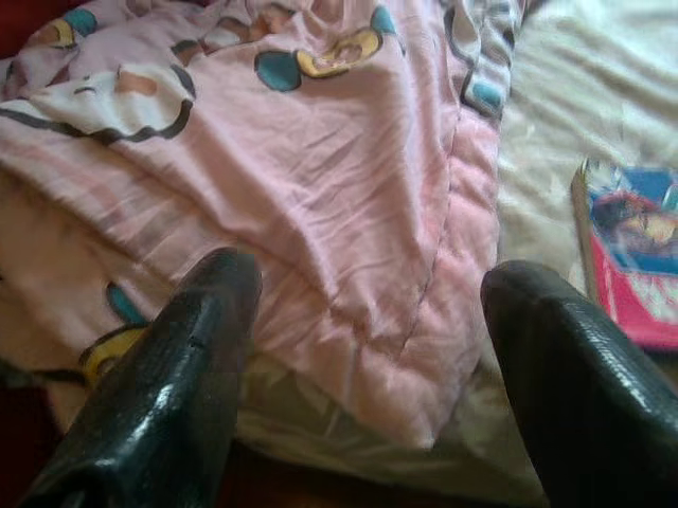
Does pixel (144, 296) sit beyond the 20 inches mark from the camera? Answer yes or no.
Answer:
No.
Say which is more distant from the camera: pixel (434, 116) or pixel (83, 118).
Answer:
Pixel (434, 116).
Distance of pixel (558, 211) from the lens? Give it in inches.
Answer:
Approximately 12.3 inches.
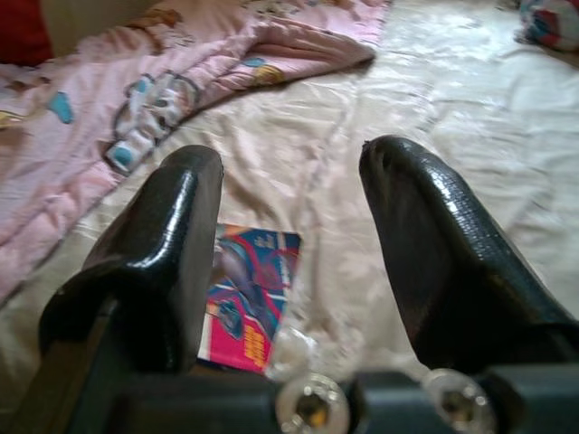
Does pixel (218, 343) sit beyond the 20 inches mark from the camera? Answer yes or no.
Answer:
No.
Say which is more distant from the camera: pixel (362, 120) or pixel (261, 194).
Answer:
Pixel (362, 120).
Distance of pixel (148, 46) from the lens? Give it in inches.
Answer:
Approximately 30.5 inches.
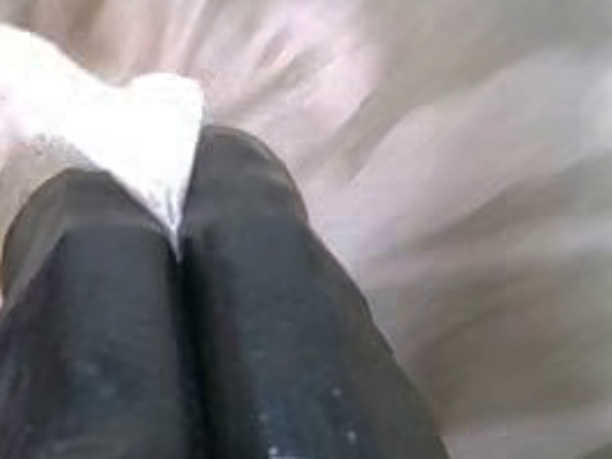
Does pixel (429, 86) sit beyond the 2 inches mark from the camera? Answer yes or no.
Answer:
Yes.
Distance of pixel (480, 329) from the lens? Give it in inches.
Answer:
Approximately 4.3 inches.
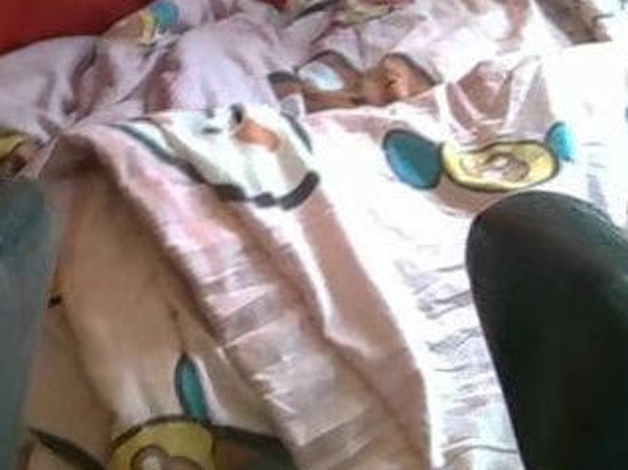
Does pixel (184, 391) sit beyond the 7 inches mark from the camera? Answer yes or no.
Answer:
Yes.
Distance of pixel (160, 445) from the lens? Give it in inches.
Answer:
Approximately 15.6 inches.
